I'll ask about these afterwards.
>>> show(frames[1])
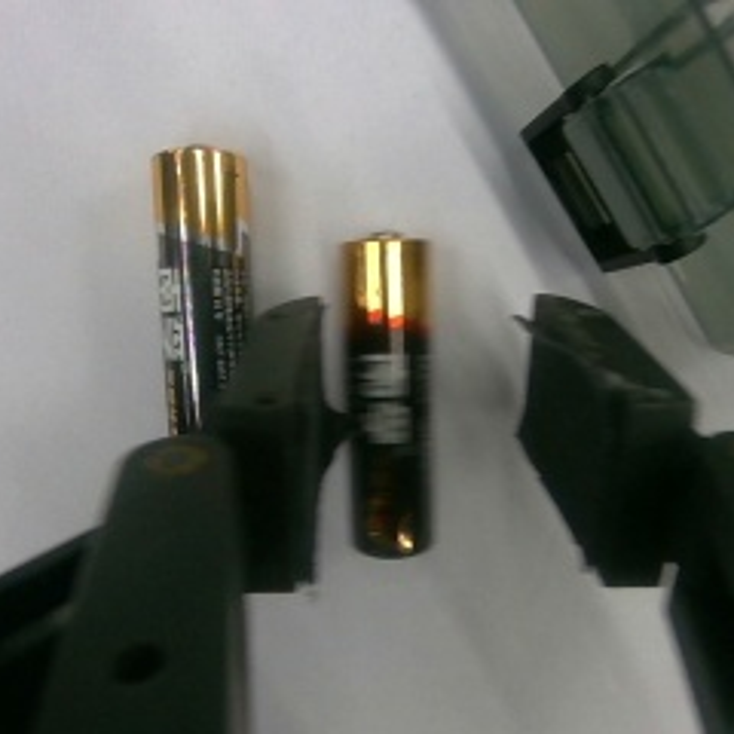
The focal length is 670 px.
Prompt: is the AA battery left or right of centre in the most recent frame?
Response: left

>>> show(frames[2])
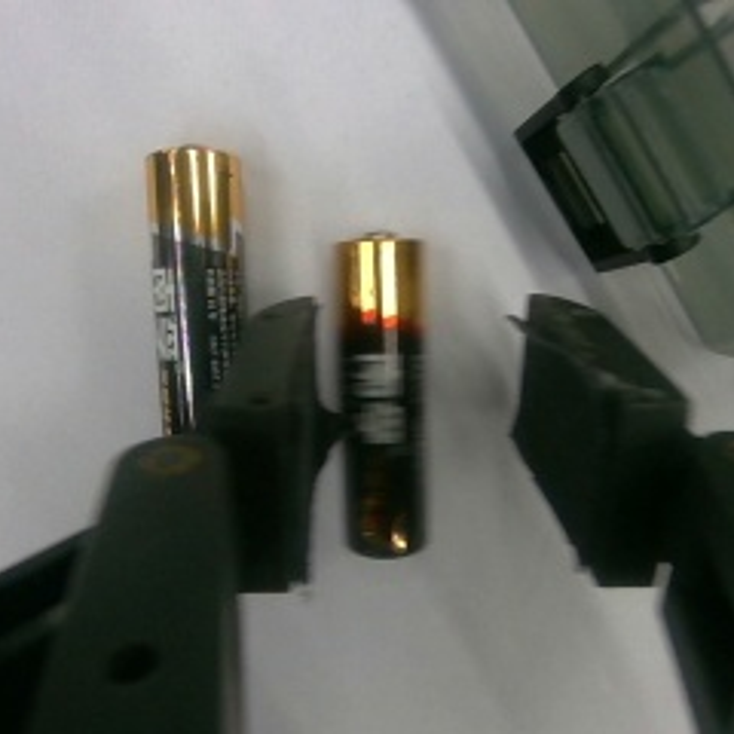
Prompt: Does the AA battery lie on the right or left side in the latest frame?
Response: left

